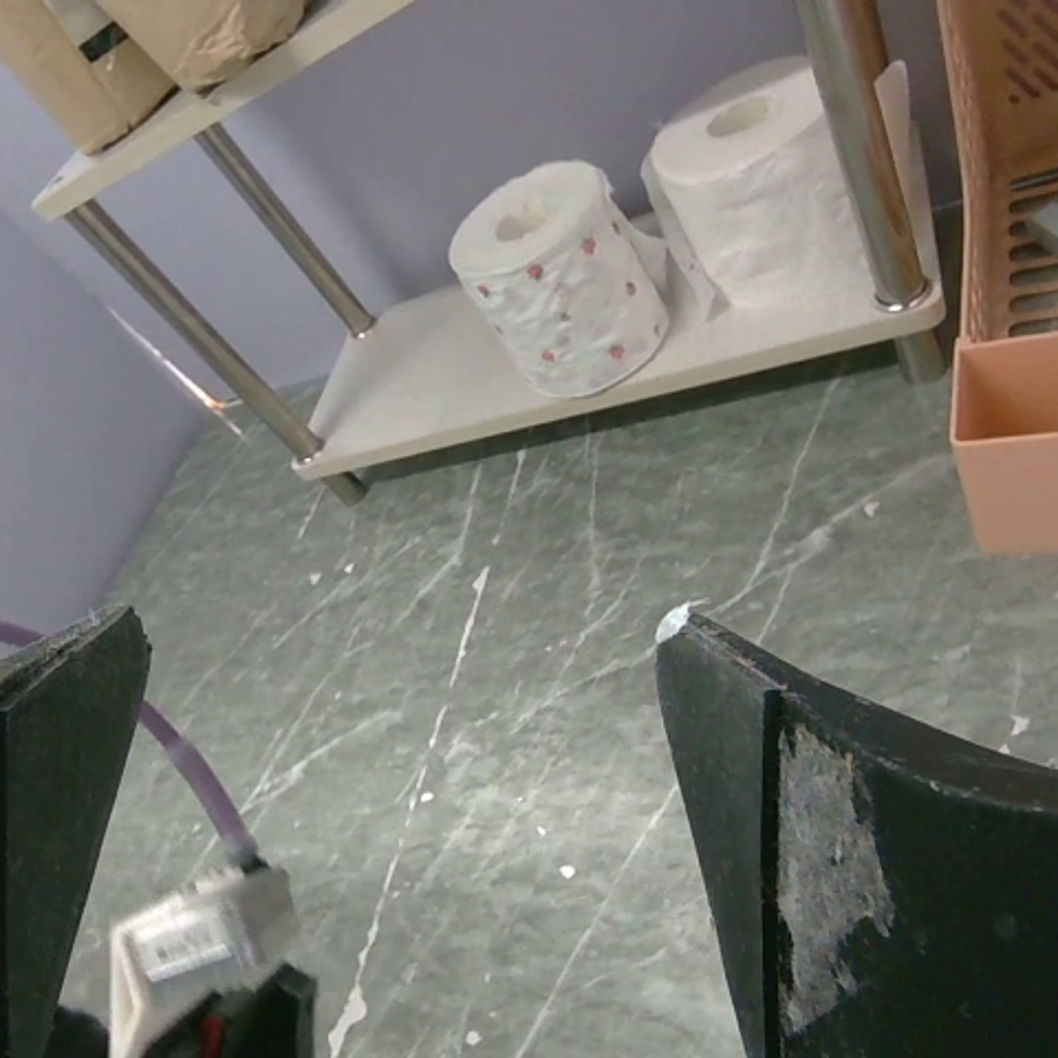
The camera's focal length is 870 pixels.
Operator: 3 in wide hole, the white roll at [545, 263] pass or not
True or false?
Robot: false
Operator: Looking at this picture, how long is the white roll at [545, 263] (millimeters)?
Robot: It measures roughly 155 mm.
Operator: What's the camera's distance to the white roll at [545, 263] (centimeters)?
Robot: Somewhere near 51.7 cm.
